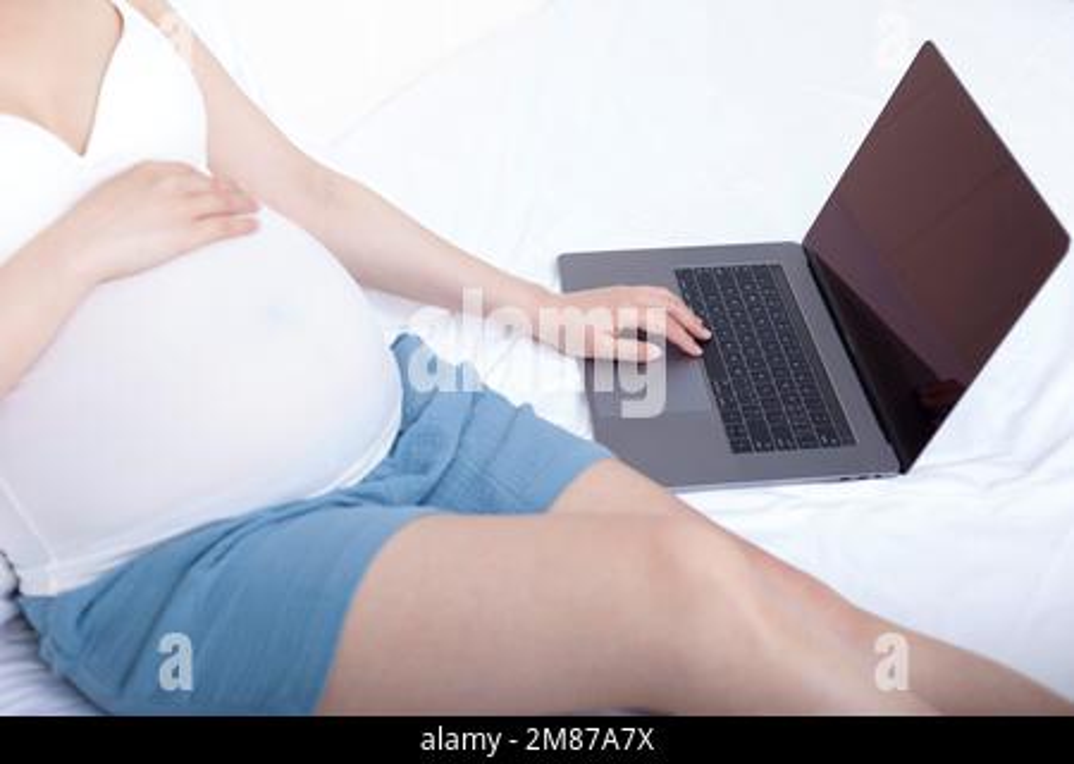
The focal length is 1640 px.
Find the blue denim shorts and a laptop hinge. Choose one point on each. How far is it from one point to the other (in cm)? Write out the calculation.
Blue denim shorts: at (297, 567), depth ≈ 110.5 cm
Laptop hinge: at (858, 361), depth ≈ 143.1 cm
Offset across the image ≈ 46.5 cm
Depth offset = 143.1 - 110.5 = 32.6 cm
Total distance = sqrt(offset across the image^2 + depth offset^2) = sqrt(46.5^2 + 32.6^2) = 56.8 cm
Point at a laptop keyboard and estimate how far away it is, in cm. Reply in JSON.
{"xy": [764, 361], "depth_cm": 144.1}
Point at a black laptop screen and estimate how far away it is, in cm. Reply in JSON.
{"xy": [929, 251], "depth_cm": 137.8}
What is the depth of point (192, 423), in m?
1.156
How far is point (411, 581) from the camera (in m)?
1.081
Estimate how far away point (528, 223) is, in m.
1.623
